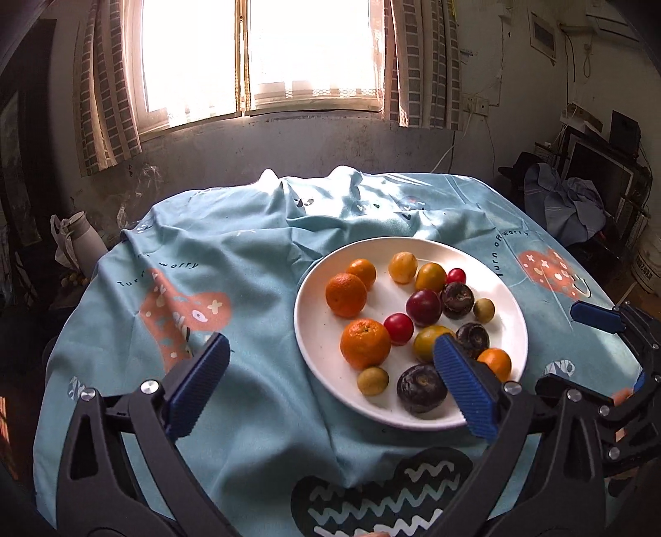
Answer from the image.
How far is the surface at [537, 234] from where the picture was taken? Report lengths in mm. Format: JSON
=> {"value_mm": 390}
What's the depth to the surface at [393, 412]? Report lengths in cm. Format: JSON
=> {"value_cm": 17.8}
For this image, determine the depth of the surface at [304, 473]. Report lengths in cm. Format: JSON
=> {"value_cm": 14.1}
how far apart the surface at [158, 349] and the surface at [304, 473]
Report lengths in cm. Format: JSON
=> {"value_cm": 19.3}
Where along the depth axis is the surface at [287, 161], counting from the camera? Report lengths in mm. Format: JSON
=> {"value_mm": 971}
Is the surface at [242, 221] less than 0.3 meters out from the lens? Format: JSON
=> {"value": false}
